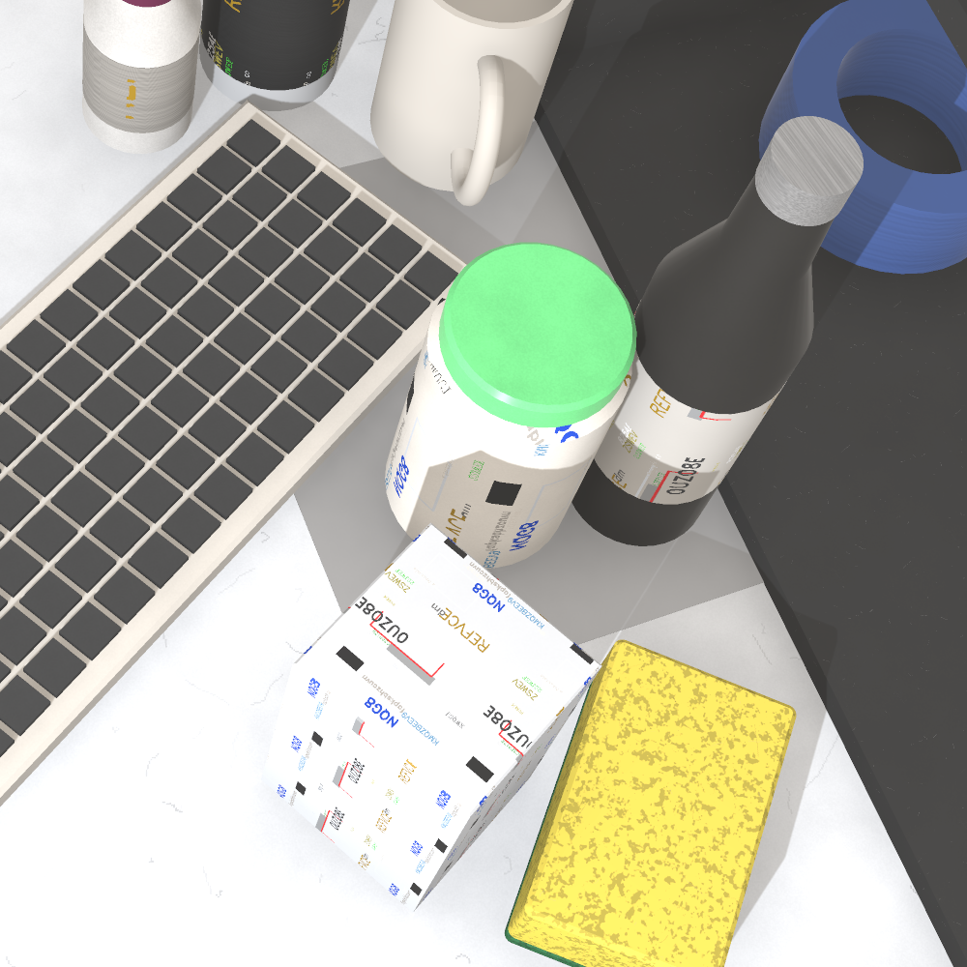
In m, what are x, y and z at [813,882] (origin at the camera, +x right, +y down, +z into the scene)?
(0.126, 0.152, 0.782)

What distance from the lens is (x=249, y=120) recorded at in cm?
86.7

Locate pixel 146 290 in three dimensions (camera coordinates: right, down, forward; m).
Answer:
(-0.135, -0.077, 0.825)

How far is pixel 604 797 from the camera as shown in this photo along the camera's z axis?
739 millimetres

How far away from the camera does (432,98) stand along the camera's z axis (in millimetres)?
837

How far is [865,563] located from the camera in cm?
83.3

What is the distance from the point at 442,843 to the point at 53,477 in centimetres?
21.8

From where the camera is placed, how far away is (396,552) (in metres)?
0.81

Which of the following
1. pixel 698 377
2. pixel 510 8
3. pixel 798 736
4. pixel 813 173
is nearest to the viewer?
pixel 813 173

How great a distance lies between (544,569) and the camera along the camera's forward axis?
81.9cm

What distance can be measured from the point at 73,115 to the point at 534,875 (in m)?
0.38

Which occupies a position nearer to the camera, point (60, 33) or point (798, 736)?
point (798, 736)

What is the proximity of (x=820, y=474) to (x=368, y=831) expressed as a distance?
25.4 centimetres

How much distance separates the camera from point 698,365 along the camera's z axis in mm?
707

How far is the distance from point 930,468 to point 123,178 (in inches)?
14.14

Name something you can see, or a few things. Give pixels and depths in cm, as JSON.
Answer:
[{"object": "sponge", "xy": [653, 818], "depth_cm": 73.8}, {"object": "bottle", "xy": [718, 339], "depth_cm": 69.8}]

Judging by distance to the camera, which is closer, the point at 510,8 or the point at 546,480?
the point at 546,480

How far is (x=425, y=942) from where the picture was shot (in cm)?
74.5
